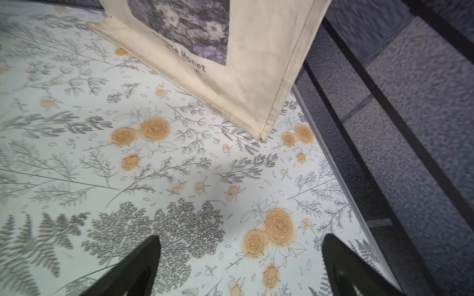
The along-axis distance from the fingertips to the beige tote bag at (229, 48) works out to 200 millimetres.
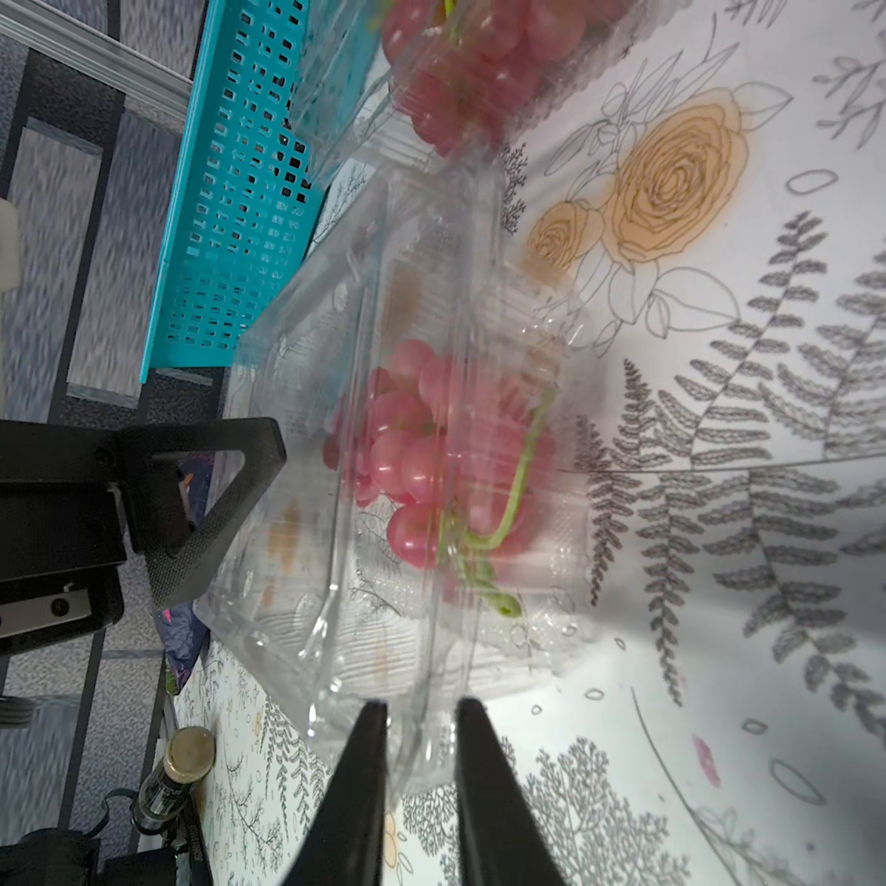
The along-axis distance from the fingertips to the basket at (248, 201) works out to 360 millimetres.
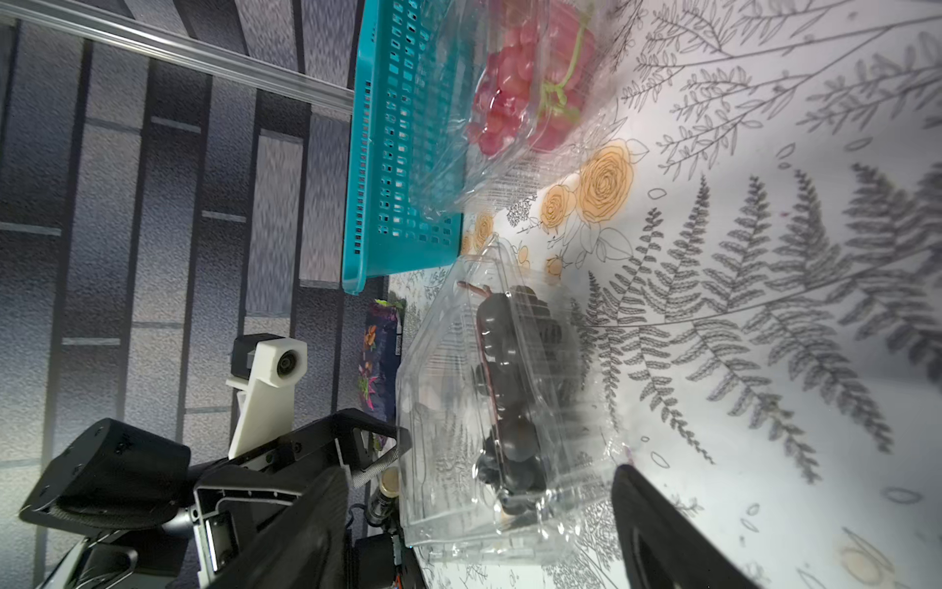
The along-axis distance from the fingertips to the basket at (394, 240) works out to 237 millimetres.
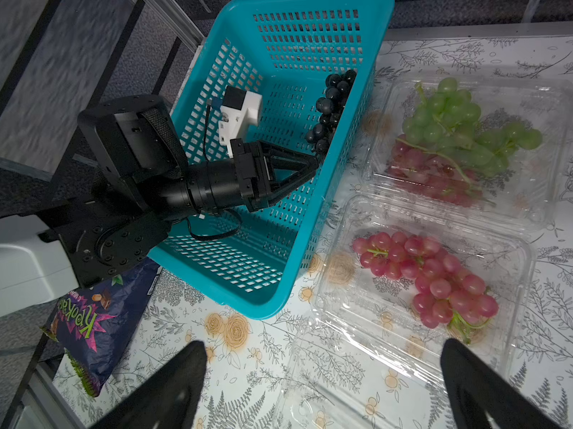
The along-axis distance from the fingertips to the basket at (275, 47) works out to 392 millimetres.
